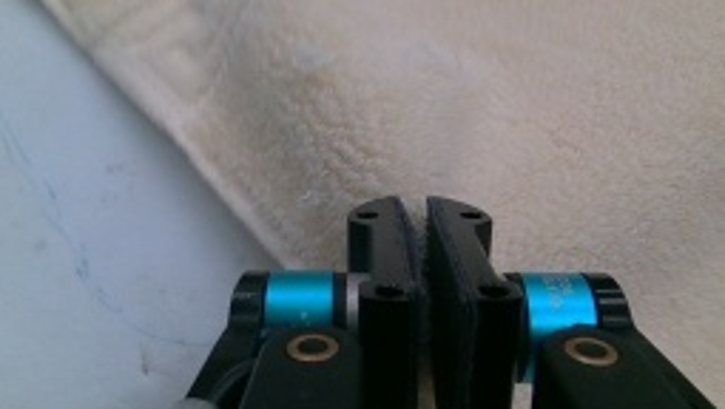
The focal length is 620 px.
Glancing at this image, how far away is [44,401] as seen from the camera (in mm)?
127

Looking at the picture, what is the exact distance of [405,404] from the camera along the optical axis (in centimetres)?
8.2

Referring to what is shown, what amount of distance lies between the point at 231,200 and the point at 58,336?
0.050 meters

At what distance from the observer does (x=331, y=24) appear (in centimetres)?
18.1

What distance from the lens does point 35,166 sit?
0.523 feet

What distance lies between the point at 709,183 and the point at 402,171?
81 mm

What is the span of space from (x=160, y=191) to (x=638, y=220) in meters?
0.120

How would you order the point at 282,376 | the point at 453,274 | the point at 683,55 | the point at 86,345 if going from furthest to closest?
the point at 683,55
the point at 86,345
the point at 453,274
the point at 282,376

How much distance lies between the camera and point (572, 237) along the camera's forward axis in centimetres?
15.0

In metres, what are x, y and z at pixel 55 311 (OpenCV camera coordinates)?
(-0.070, 0.024, 0.138)

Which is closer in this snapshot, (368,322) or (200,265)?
(368,322)

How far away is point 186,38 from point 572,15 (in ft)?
0.387

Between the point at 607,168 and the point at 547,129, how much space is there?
0.019 meters

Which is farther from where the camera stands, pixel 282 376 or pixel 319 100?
pixel 319 100

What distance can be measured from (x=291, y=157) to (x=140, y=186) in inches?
1.55

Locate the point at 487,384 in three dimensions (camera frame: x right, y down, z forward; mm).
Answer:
(16, 24, 81)

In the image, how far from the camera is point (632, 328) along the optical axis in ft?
0.264

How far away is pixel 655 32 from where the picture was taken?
189 mm

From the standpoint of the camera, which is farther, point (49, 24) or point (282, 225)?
point (49, 24)

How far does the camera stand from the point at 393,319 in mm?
80

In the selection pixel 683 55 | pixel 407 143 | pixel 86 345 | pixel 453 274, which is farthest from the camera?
pixel 683 55

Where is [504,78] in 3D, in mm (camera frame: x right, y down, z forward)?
(40, -36, 178)

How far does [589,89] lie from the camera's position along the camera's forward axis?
0.176m
